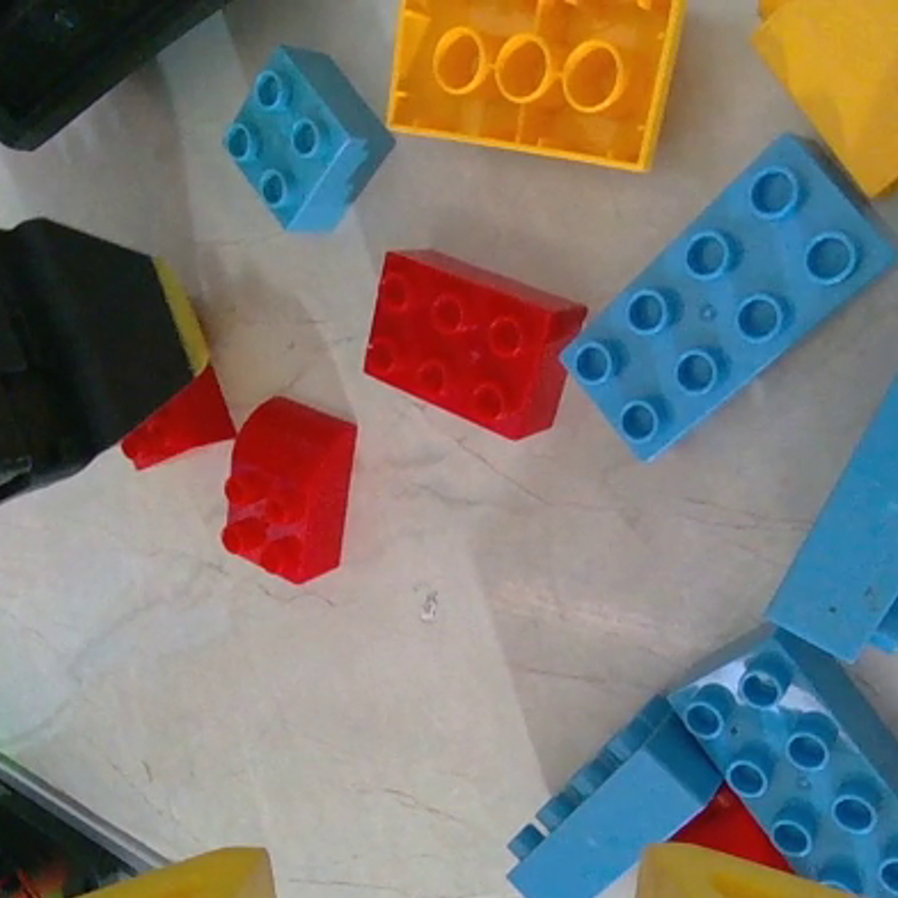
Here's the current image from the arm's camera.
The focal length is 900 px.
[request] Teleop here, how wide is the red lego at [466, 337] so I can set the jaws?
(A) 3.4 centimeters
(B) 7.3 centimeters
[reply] (A) 3.4 centimeters
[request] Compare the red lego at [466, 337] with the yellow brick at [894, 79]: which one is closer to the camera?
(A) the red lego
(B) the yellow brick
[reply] (B) the yellow brick
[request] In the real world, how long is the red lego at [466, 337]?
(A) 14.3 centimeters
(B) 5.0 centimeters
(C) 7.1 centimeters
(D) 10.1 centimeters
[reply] (B) 5.0 centimeters
